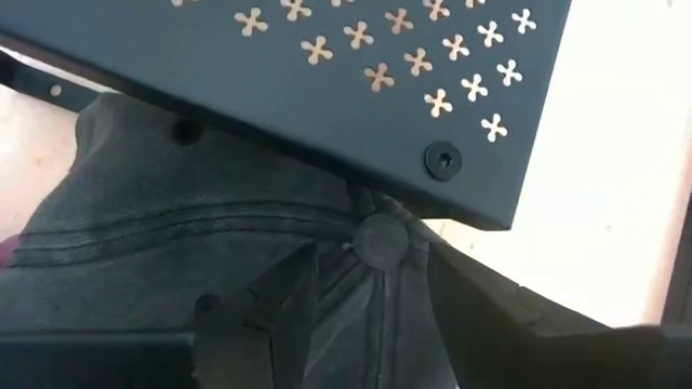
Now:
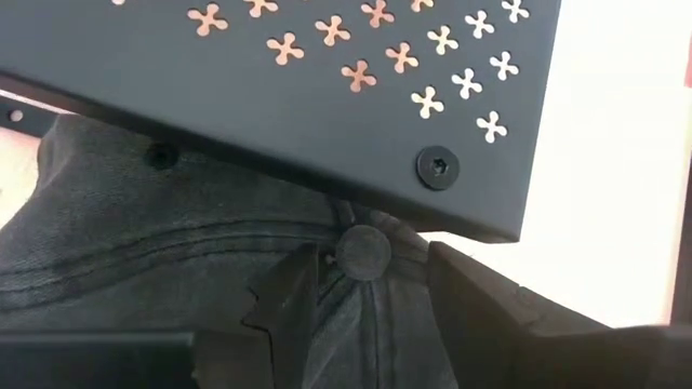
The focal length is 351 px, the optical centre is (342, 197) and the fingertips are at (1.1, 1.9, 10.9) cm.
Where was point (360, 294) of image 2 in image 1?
[373, 281]
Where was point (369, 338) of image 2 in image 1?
[375, 321]
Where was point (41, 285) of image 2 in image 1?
[79, 246]
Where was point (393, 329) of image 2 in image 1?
[399, 314]
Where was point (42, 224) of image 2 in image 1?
[81, 190]
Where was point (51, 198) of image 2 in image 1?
[90, 167]
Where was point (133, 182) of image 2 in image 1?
[160, 156]
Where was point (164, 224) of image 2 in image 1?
[189, 198]
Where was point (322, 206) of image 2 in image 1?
[342, 193]
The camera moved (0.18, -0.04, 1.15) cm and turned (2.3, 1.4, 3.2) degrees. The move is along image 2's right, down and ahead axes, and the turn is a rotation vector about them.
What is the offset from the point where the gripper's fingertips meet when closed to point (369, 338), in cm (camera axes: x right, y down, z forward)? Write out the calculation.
Same point in image 1: (375, 321)
Lens distortion: small, but the shift is too small to rely on once the turn is undone
Depth: about 12.3 cm
Right of the camera = (x - centre x) * depth / focal length = (369 - 342) * 12.3 / 351 = 0.9 cm
Down from the camera = (y - centre y) * depth / focal length = (338 - 197) * 12.3 / 351 = 4.9 cm
Offset = (right, down, depth) - fingertips = (0.9, 4.9, 12.3) - (1.1, 1.9, 10.9) = (-0.2, 3.0, 1.4) cm
Is that point where the fingertips would close? no
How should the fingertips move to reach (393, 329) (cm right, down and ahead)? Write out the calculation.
Same point in image 1: (399, 314)
Lens distortion: small
Corrected for the turn = (399, 314) rotated by (-2.3, -1.4, -3.2) degrees = (398, 326)
Parallax in x = 398 - 393 = 5 px, too small to triangulate
Depth: about 12.4 cm
Right of the camera = (x - centre x) * depth / focal length = (393 - 342) * 12.4 / 351 = 1.8 cm
Down from the camera = (y - centre y) * depth / focal length = (329 - 197) * 12.4 / 351 = 4.7 cm
Offset = (right, down, depth) - fingertips = (1.8, 4.7, 12.4) - (1.1, 1.9, 10.9) = (0.7, 2.8, 1.5) cm
Is that point where the fingertips would close? no
